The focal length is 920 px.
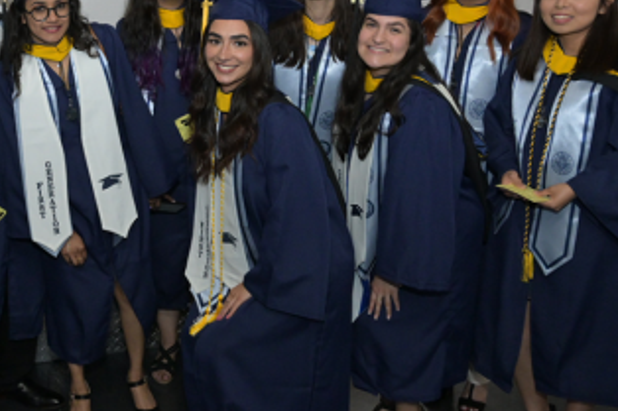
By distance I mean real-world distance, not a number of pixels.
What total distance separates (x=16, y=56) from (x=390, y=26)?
1362 mm

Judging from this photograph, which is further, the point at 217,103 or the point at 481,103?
the point at 481,103

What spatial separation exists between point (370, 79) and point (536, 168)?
2.13 feet

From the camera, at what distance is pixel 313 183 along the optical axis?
2982mm

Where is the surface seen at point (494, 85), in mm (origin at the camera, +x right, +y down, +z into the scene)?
(732, -481, 3770)

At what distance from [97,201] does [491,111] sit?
4.98 ft

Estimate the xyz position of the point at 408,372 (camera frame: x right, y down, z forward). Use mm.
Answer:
(351, 602, 3408)

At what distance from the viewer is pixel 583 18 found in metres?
3.23

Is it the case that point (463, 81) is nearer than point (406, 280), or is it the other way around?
point (406, 280)

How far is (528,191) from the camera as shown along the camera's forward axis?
10.5 feet

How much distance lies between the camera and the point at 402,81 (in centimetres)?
317

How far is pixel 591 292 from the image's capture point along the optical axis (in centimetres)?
330

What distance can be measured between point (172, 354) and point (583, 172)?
77.4 inches

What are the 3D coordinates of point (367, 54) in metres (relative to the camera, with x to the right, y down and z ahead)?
(0.20, -0.53, 3.22)

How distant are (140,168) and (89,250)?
15.2 inches

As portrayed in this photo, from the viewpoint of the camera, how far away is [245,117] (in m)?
3.04

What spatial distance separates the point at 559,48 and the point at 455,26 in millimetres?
609

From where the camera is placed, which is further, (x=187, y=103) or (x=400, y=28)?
(x=187, y=103)

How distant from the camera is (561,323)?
3339mm

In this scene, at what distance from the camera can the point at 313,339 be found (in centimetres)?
312

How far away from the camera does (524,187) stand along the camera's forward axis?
323 cm
